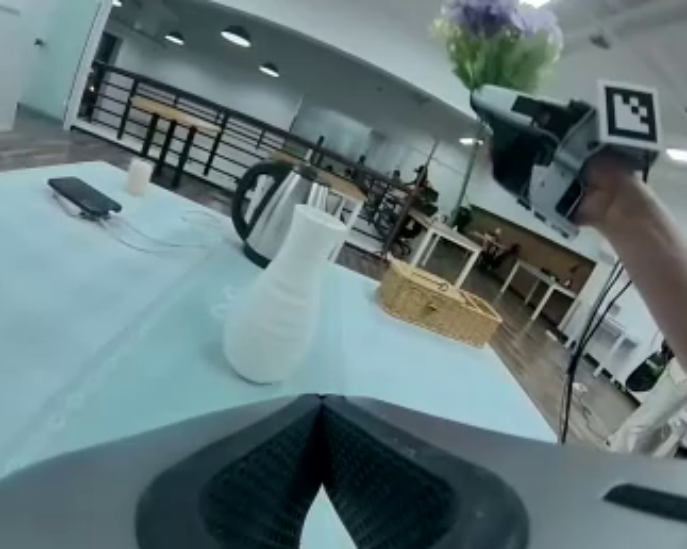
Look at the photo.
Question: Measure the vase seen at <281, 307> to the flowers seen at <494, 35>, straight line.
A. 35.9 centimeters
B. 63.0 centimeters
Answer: A.

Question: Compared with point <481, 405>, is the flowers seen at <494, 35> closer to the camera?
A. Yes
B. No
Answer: A.

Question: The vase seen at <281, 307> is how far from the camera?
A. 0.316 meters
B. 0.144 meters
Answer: A.

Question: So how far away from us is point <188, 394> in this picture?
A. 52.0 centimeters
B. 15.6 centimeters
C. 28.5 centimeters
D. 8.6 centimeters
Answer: C.

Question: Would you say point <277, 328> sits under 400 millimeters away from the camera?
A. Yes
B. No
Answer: A.

